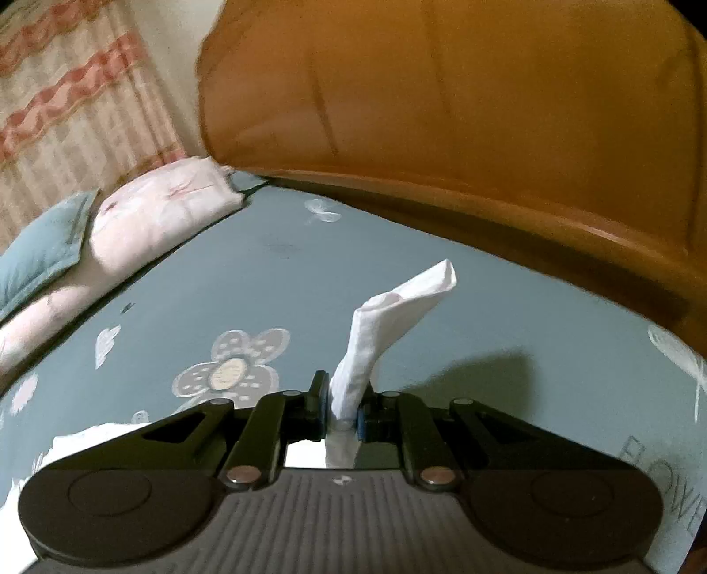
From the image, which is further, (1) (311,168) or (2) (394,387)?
(1) (311,168)

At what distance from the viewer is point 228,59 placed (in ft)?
2.333

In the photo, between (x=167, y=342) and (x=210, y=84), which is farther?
(x=210, y=84)

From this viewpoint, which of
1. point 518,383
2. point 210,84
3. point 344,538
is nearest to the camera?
point 344,538

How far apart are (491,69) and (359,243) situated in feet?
0.865

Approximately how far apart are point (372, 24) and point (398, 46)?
56mm

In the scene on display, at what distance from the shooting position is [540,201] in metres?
0.263

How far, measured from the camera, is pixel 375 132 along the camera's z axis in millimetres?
408

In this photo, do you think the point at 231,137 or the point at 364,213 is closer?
the point at 364,213

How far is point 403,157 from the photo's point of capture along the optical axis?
15.43 inches

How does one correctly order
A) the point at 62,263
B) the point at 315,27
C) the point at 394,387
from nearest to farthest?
the point at 394,387 < the point at 315,27 < the point at 62,263

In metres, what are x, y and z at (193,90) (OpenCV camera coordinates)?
(-0.989, -1.423, 1.683)

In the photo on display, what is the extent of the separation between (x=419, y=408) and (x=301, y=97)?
0.590 metres

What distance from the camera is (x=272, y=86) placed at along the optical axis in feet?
1.867

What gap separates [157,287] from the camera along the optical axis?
56.6cm

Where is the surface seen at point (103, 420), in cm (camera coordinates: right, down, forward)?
(-30.5, 14.8, 32.0)

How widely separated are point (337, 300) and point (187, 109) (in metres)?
2.318

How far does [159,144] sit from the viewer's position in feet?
5.765

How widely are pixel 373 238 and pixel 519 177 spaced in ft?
0.648

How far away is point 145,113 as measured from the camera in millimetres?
1606

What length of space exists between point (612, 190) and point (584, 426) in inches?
7.54

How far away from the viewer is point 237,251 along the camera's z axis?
543 mm

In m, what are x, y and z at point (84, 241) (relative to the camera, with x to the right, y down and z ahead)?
(-0.658, -0.160, 0.638)
